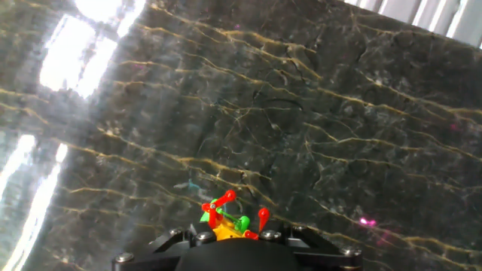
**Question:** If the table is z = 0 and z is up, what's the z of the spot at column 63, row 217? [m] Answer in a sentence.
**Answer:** It's 0.000 m up.

